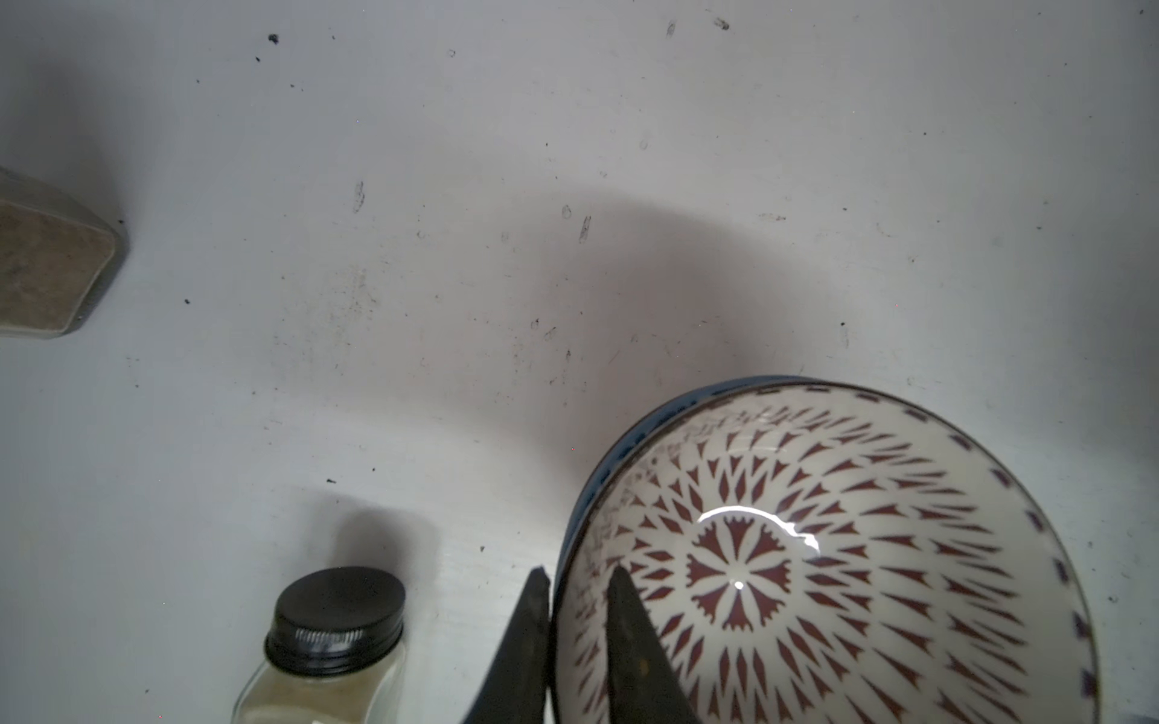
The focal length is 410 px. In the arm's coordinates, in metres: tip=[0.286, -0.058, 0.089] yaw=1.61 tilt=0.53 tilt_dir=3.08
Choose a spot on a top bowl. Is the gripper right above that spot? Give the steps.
Top bowl: pixel (846, 563)
Where the gripper would land: (574, 588)
Gap right in the picture ≈ 0.081 m
Gap up in the picture ≈ -0.006 m, after correcting for the viewing angle (in raw pixels, the point is above the landing spot)
Picture right, in the arm's axes = (cos(yaw), sin(yaw)) = (cos(1.61), sin(1.61)) = (-0.039, 0.999)
Picture up, in the arm's axes = (-sin(yaw), cos(yaw)) = (-0.999, -0.039)
Move = gap right × picture right + gap up × picture up = 0.081 × (-0.039, 0.999) + (-0.006) × (-0.999, -0.039) = (0.003, 0.081) m
Target = tip + move = (0.286, -0.058) + (0.003, 0.081) = (0.289, 0.023) m
Distance to move = √(0.003² + 0.081²) = 0.081 m
Lined up (within 0.02 m)? 0.081 ≥ 0.02, so no
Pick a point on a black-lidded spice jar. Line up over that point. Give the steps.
Black-lidded spice jar: pixel (333, 621)
Where the gripper would land: (574, 588)
Gap right in the picture ≈ -0.078 m
Gap up in the picture ≈ -0.030 m
Picture right, in the arm's axes = (cos(yaw), sin(yaw)) = (cos(1.61), sin(1.61)) = (-0.039, 0.999)
Picture up, in the arm's axes = (-sin(yaw), cos(yaw)) = (-0.999, -0.039)
Move = gap right × picture right + gap up × picture up = -0.078 × (-0.039, 0.999) + (-0.030) × (-0.999, -0.039) = (0.033, -0.077) m
Target = tip + move = (0.286, -0.058) + (0.033, -0.077) = (0.319, -0.135) m
Distance to move = √(0.033² + (-0.077)²) = 0.084 m
Lined up before the move (within 0.02 m)? 0.084 ≥ 0.02, so no
